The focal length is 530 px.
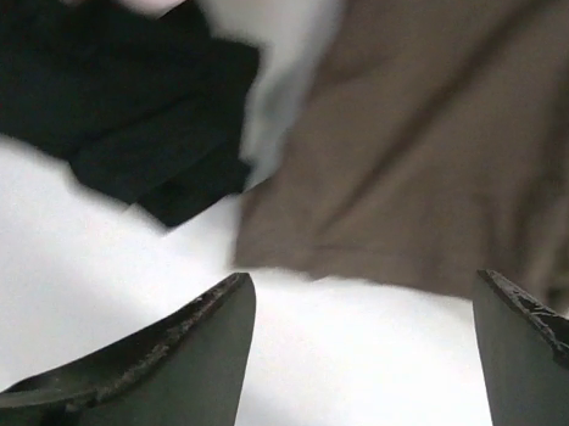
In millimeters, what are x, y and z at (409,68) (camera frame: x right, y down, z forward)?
(65, -75, 266)

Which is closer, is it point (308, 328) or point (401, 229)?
point (401, 229)

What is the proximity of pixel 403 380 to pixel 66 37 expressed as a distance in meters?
0.270

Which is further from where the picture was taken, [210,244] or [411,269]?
[210,244]

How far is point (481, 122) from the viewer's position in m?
0.256

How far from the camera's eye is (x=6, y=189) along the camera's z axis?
38.0 cm

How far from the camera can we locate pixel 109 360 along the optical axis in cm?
9.0

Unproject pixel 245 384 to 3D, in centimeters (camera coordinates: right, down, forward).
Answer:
(-2.4, 11.2, 34.8)

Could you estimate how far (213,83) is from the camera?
0.283 metres

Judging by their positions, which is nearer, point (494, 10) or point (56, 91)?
point (494, 10)

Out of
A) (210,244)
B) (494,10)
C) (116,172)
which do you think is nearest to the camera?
(494,10)

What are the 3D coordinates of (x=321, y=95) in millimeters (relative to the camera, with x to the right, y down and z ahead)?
(21, -64, 286)

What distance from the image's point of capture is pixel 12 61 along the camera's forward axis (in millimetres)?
319

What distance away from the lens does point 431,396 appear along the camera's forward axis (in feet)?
1.000

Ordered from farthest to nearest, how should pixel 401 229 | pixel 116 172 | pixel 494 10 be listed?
pixel 116 172, pixel 401 229, pixel 494 10

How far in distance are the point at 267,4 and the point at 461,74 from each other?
11.3 cm

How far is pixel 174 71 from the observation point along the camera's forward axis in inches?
11.15

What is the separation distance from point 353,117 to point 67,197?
19.9cm

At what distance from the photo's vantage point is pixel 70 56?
303 millimetres

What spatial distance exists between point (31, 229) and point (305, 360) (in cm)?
20.4

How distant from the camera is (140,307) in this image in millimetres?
363

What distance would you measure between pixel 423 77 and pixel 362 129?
42 millimetres

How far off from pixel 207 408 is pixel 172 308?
253 mm
